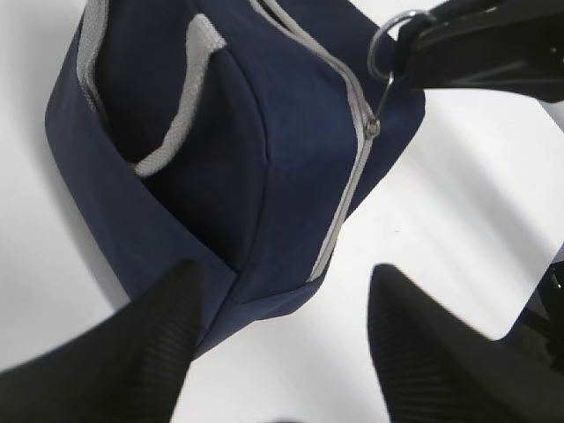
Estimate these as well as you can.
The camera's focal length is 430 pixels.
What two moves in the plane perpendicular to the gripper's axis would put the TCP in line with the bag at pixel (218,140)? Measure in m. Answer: left by 0.03; up by 0.03
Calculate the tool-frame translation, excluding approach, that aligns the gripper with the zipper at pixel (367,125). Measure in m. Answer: right by 0.04; up by 0.03
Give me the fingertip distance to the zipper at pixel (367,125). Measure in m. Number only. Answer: 0.11
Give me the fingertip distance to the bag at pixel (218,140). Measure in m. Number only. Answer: 0.10
